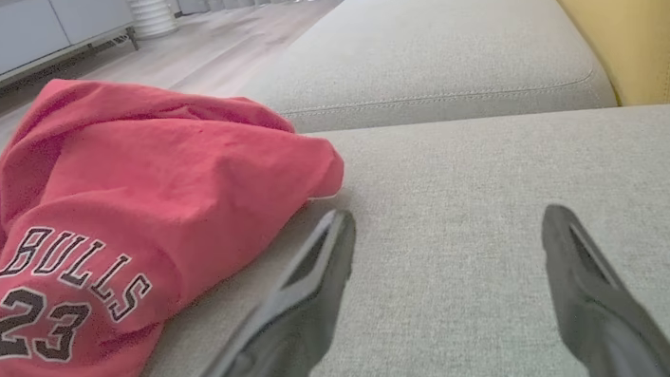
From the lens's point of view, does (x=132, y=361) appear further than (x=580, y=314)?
Yes

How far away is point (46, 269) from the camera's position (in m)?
0.22

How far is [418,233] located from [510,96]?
0.36m

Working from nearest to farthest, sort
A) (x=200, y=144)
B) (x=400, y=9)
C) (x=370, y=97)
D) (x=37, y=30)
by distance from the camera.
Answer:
(x=200, y=144) < (x=370, y=97) < (x=400, y=9) < (x=37, y=30)

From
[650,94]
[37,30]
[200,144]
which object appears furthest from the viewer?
[37,30]

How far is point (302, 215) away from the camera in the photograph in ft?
1.01

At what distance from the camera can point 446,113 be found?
0.58 metres

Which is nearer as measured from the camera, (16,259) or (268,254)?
(16,259)

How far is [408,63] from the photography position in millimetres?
638

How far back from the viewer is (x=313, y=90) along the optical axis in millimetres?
654

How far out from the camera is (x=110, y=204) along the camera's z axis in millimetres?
236

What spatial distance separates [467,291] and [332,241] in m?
0.14

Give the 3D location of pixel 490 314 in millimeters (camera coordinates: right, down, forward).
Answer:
(68, 57, 200)

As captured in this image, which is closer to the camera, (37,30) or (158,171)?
(158,171)

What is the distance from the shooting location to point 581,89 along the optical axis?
1.745 ft

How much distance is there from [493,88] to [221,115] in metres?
0.38

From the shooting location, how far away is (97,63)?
3.04 meters

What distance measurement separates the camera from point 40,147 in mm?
262

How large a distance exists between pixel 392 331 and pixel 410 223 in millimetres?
77

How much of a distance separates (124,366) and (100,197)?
0.07 meters

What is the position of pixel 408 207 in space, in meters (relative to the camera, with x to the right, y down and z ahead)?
(0.045, 0.012, 0.285)

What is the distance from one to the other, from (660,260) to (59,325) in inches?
10.61

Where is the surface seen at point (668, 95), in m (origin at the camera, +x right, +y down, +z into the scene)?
(0.369, -0.105, 0.456)
